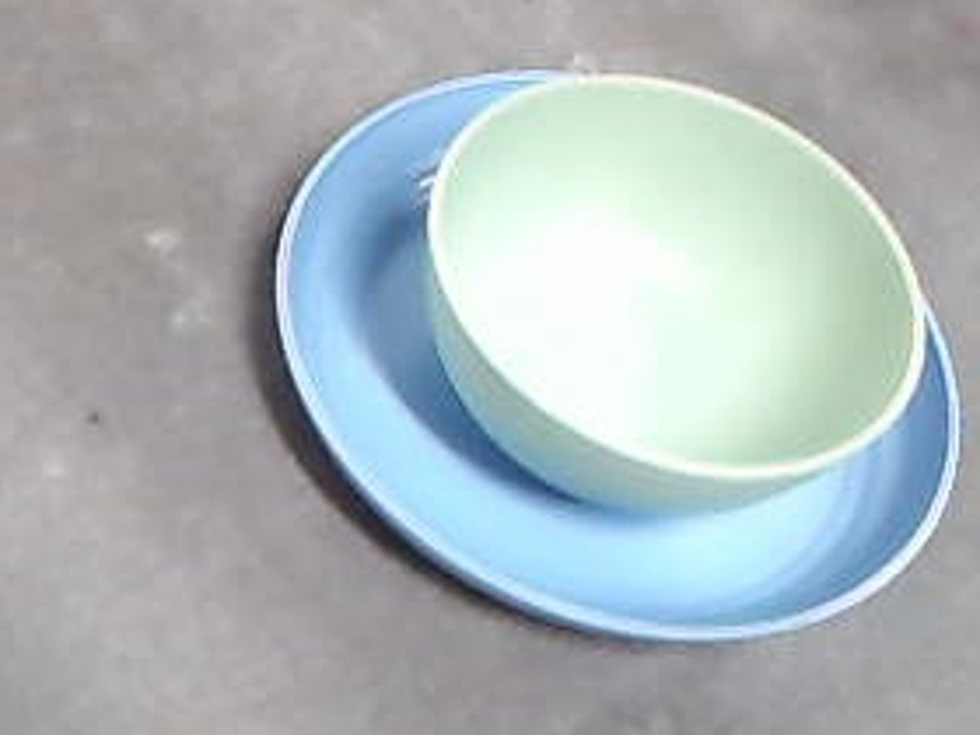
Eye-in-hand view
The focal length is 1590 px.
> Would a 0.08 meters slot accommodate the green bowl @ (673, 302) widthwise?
No.
